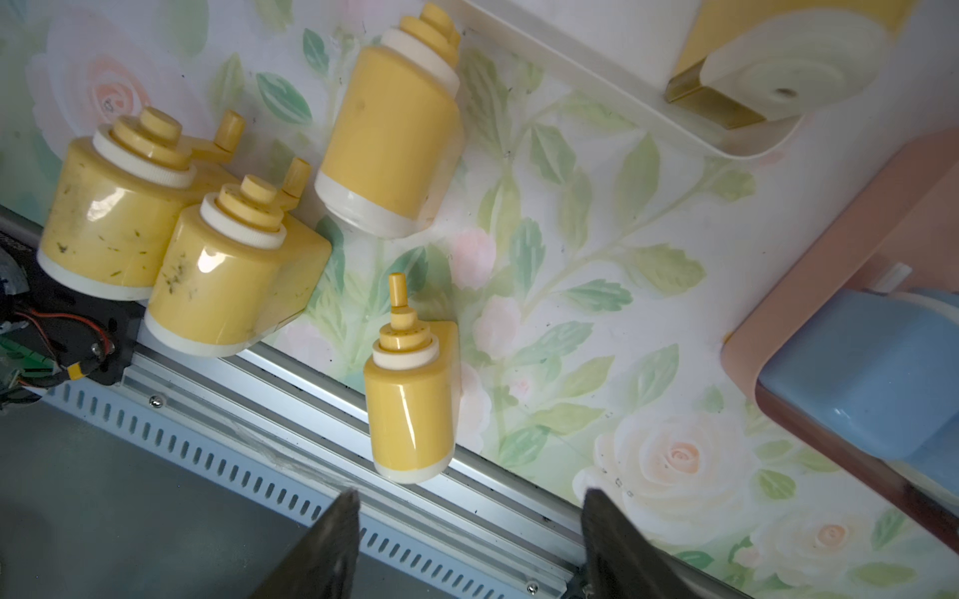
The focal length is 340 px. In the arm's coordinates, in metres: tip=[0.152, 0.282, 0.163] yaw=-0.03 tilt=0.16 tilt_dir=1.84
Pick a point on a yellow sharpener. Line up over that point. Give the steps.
Yellow sharpener: pixel (411, 371)
Spot straight below the gripper: (484, 317)
Offset right in the image ≈ -0.034 m
Offset up in the image ≈ 0.000 m
Image right, in the arm's axes = (cos(yaw), sin(yaw)) = (cos(-0.03), sin(-0.03)) = (1.000, -0.030)
Image up, in the arm's axes = (-sin(yaw), cos(yaw)) = (0.030, 1.000)
Move = offset right × image right + offset up × image up = -0.034 × (1.000, -0.030) + 0.000 × (0.030, 1.000) = (-0.034, 0.001) m
New position = tip + move = (0.152, 0.282) + (-0.034, 0.001) = (0.118, 0.283) m
Distance to move = √((-0.034)² + 0.001²) = 0.034 m
Already lined up (within 0.02 m)? 0.034 ≥ 0.02, so no
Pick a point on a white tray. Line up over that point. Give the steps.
White tray: pixel (607, 44)
Spot straight below the gripper: (484, 317)
Offset right in the image ≈ 0.067 m
Offset up in the image ≈ 0.154 m
Image right, in the arm's axes = (cos(yaw), sin(yaw)) = (cos(-0.03), sin(-0.03)) = (1.000, -0.030)
Image up, in the arm's axes = (-sin(yaw), cos(yaw)) = (0.030, 1.000)
Move = offset right × image right + offset up × image up = 0.067 × (1.000, -0.030) + 0.154 × (0.030, 1.000) = (0.072, 0.152) m
New position = tip + move = (0.152, 0.282) + (0.072, 0.152) = (0.224, 0.434) m
Distance to move = √(0.072² + 0.152²) = 0.168 m
Already lined up (within 0.02 m)? 0.168 ≥ 0.02, so no
